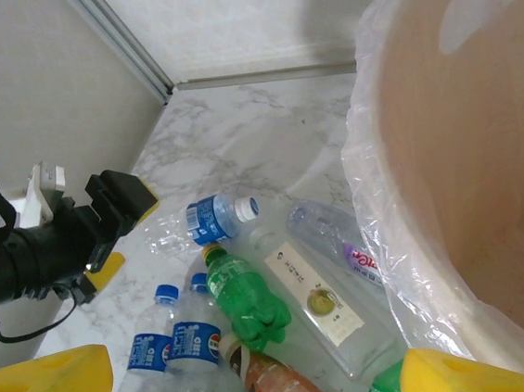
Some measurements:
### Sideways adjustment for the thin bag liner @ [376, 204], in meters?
0.036 m right

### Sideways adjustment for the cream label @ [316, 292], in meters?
0.057 m right

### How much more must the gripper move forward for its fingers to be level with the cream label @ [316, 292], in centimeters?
about 23.2 cm

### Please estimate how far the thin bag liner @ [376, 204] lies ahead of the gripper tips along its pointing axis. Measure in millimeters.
about 34 mm

